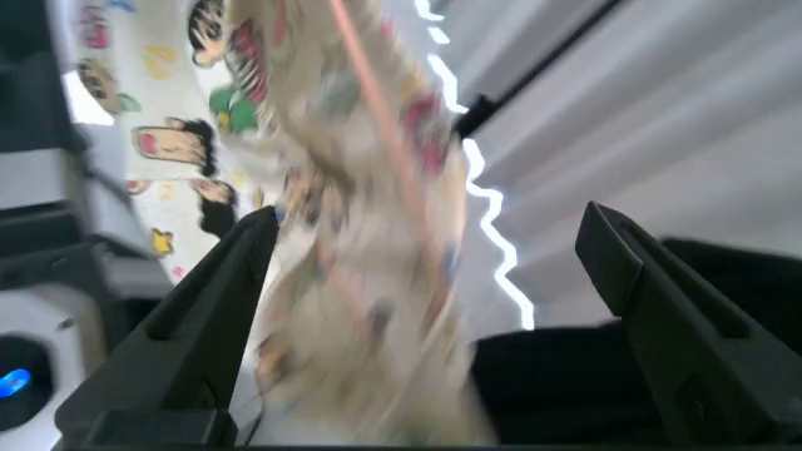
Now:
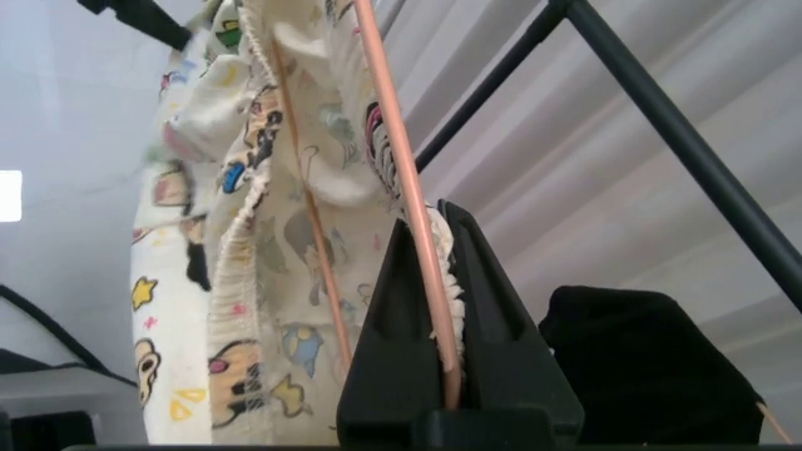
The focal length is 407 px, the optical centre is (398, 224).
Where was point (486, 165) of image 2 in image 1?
[587, 95]
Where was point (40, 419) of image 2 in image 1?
[146, 301]
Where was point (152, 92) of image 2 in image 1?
out of view
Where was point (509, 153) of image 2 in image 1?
[618, 81]
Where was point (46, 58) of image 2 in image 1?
out of view
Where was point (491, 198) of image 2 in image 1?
[586, 133]
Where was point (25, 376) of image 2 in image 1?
[133, 263]
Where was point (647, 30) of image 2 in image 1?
out of view
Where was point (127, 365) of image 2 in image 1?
hidden
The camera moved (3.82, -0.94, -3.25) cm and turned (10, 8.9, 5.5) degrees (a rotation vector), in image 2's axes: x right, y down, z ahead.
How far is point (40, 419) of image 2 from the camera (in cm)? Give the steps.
In image 1: (146, 301)
Lens distortion: small
Corrected for the turn = (146, 301) rotated by (-10, -8.9, -5.5) degrees = (43, 425)
Parallax in y = 425 − 419 = 6 px, too small to triangulate
Depth ≈ 67.8 cm
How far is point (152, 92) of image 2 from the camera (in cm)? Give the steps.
In image 1: out of view, so can't triangulate
Depth ≈ 140.1 cm
